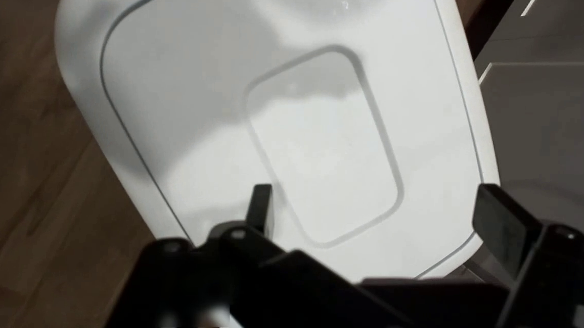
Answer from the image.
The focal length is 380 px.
Query: How far is the lid at <325, 156> beyond the surface at <539, 252> as seen from the camera, in centimetres?
Result: 21.7 centimeters
Query: Checking: how far is the surface at <114, 193> from my camera right now, in centimetres?
Result: 84.6 centimeters
Query: i need the depth for the surface at <390, 59>
(Unit: centimetres)
Result: 30.3 centimeters
Query: Is the surface at <360, 40> nearer than 10 centimeters to the camera or not? Reply YES or NO.
Result: NO
